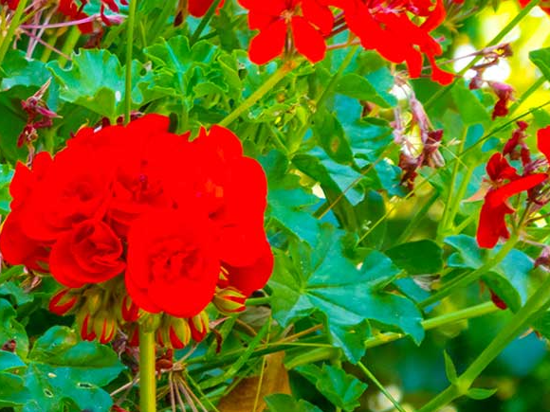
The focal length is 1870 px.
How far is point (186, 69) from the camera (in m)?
0.67
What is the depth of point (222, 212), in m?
0.56
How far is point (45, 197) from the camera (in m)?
0.56
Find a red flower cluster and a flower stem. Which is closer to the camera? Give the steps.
Red flower cluster: at (142, 226), depth ≈ 55.1 cm
Flower stem: at (498, 342), depth ≈ 64.5 cm
Comparison: 55.1 < 64.5
Closer to the camera: red flower cluster
